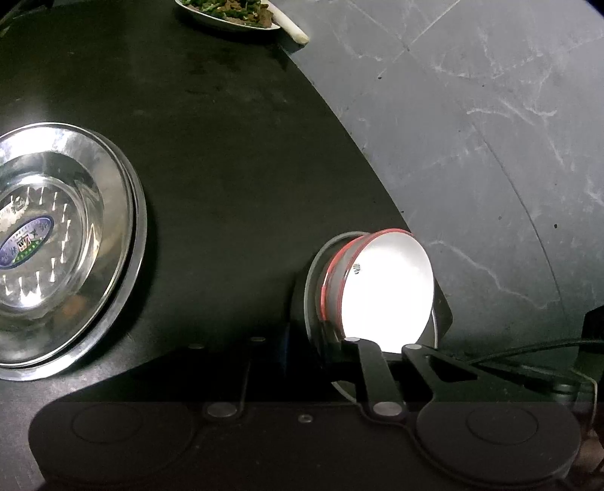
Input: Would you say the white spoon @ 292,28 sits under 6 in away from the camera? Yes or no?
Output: no
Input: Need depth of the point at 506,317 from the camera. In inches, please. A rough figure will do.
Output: about 11 in
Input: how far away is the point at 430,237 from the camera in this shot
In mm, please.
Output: about 335 mm
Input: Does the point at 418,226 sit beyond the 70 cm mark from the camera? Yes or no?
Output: no
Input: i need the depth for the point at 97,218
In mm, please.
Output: about 141 mm
